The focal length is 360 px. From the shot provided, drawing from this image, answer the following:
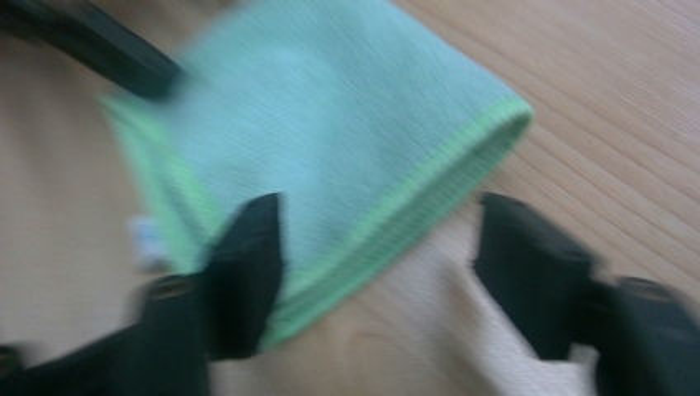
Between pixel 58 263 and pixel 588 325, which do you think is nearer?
pixel 588 325

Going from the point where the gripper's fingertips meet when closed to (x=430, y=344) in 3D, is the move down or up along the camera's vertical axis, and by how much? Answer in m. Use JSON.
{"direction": "down", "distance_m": 0.039}

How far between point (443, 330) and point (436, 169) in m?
0.053

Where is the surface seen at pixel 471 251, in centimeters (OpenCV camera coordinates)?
(4.4, 1.9, 12.8)

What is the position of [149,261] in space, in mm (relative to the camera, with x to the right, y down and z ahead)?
(-76, 24, 136)

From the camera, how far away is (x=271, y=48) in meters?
0.154

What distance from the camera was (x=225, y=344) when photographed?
71 mm

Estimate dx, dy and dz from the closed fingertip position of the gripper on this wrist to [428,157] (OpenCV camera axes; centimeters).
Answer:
(1.7, -2.2, 0.4)

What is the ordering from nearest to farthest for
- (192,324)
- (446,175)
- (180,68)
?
1. (192,324)
2. (446,175)
3. (180,68)

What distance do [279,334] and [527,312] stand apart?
3.06 inches

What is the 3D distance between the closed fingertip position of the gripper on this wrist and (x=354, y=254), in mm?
14

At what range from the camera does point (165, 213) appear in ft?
0.445

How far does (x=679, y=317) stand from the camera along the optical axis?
55 mm

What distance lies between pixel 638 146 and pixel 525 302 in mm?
110

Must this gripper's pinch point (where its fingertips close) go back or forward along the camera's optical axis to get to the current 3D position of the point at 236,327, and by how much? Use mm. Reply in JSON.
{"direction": "back", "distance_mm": 42}

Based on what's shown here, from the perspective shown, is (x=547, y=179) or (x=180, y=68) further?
(x=180, y=68)

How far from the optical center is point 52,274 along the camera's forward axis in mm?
139

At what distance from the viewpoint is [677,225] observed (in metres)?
0.125

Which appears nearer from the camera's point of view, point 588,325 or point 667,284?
point 588,325

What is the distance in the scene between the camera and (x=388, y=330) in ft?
0.389

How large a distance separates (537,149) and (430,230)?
57 mm

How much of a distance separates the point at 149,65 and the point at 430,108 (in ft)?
0.348

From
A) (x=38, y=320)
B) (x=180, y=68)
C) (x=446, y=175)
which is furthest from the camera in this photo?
(x=180, y=68)

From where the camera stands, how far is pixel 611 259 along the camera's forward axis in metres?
0.122

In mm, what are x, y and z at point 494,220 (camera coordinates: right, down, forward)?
(35, 5, 85)

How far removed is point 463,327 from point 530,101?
0.102m

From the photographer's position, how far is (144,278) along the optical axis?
5.32 inches
